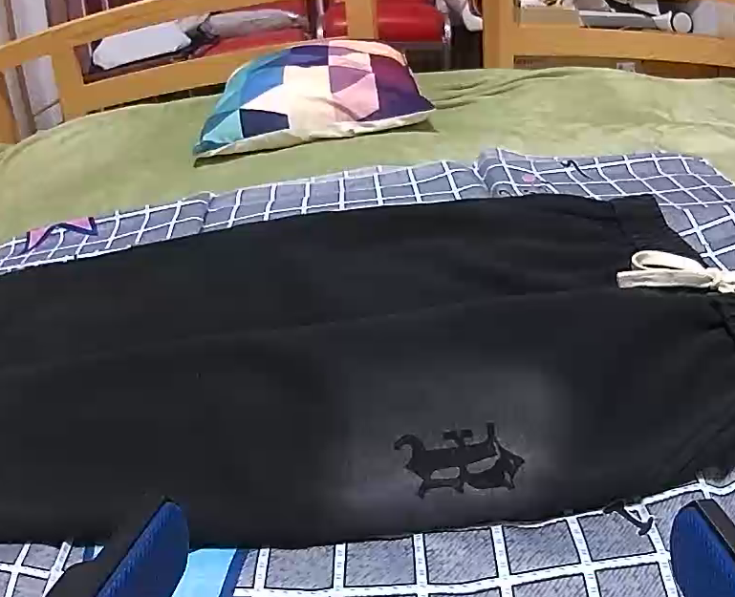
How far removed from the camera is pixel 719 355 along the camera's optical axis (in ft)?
1.163

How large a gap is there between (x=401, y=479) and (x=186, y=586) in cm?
13.7

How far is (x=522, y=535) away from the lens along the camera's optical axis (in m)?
0.292

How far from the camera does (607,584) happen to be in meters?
0.255

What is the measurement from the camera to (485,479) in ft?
1.039

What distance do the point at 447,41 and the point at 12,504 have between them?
1.889 metres

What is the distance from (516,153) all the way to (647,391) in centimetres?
50.4

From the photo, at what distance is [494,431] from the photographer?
34.2 centimetres

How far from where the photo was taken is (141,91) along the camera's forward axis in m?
1.183

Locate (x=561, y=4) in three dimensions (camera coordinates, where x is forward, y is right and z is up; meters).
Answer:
(1.726, 0.622, 0.999)

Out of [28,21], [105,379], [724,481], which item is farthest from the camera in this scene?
[28,21]

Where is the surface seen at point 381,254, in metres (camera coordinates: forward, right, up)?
(0.540, 0.013, 0.040)

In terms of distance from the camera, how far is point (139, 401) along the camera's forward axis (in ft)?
1.275

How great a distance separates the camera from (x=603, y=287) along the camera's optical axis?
449 millimetres

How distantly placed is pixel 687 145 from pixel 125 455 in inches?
33.77

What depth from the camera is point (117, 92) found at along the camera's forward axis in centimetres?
117.9

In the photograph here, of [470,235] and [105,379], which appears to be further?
[470,235]

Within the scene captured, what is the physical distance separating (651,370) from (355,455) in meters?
0.201

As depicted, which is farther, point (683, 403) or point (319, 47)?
point (319, 47)

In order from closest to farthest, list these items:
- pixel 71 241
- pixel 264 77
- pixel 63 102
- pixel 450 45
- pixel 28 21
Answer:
pixel 71 241 < pixel 264 77 < pixel 63 102 < pixel 450 45 < pixel 28 21

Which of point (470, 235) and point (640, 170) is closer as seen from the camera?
point (470, 235)

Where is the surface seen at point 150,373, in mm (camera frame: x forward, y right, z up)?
(409, -159, -52)

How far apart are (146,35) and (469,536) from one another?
2.212 m
